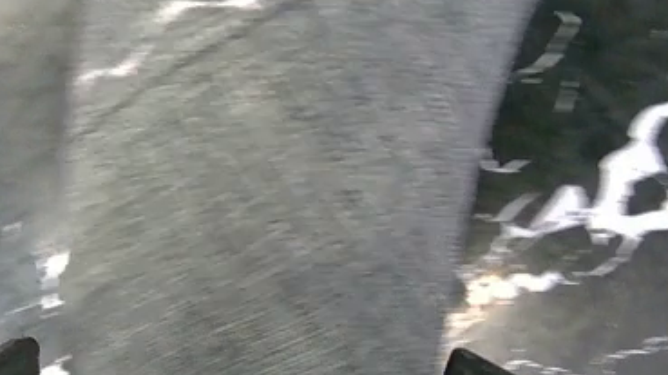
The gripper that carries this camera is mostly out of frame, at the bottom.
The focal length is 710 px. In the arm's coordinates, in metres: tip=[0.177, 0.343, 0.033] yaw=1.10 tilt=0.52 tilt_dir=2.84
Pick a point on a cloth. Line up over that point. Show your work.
Cloth: pixel (314, 2)
Spot straight below the gripper: (230, 364)
Gap right in the image: about 0.015 m
Gap up in the image: about 0.072 m
Image right, in the arm's axes = (cos(yaw), sin(yaw)) = (cos(1.10), sin(1.10)) = (0.454, 0.891)
Image up, in the arm's axes = (-sin(yaw), cos(yaw)) = (-0.891, 0.454)
Move = gap right * image right + gap up * image up = 0.015 * (0.454, 0.891) + 0.072 * (-0.891, 0.454) = (-0.057, 0.046) m
Target = tip + move = (0.177, 0.343) + (-0.057, 0.046) = (0.120, 0.389) m
Distance to move = sqrt((-0.057)^2 + 0.046^2) = 0.073 m
Lined up before moving (within 0.02 m)? 0.073 >= 0.02, so no
